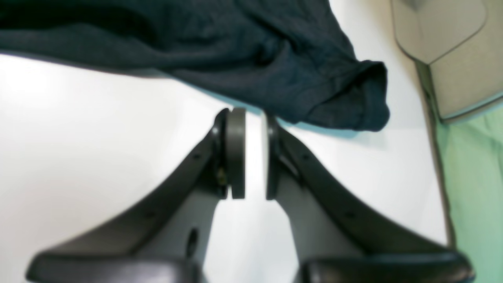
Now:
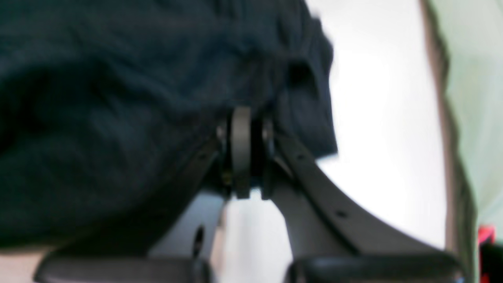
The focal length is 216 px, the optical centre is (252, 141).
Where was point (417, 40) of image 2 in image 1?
out of view
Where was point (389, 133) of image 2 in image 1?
out of view
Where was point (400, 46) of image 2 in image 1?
out of view
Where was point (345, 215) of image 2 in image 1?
on the gripper
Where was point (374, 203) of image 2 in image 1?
out of view
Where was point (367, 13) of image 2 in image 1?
out of view
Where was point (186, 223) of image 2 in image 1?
on the gripper
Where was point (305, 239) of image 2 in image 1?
on the gripper
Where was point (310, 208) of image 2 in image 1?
on the gripper
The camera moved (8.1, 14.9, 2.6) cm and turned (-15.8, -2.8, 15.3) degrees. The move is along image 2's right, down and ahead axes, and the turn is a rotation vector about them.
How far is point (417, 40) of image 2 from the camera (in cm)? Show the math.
Match in image 1: out of view, so can't triangulate
Depth by eye ≈ 17.9 cm
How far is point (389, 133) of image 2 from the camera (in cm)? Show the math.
Match in image 1: out of view, so can't triangulate
Depth by eye ≈ 15.3 cm
